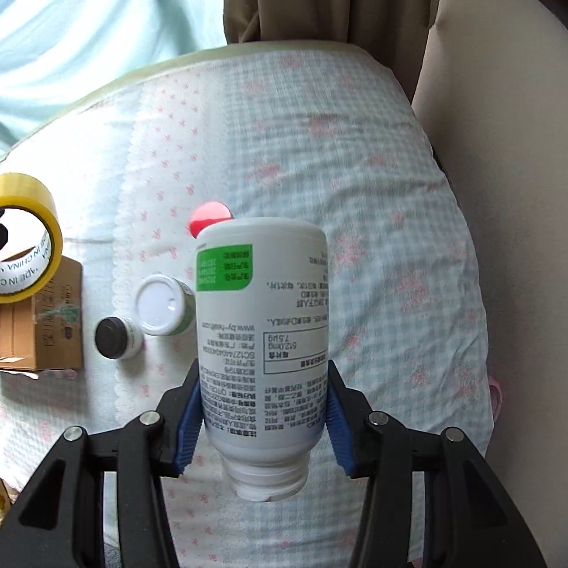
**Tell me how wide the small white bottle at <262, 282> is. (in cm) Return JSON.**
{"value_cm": 4.3}

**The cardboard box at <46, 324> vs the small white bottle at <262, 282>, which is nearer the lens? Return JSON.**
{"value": "small white bottle"}

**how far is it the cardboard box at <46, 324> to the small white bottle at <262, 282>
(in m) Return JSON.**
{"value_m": 0.346}

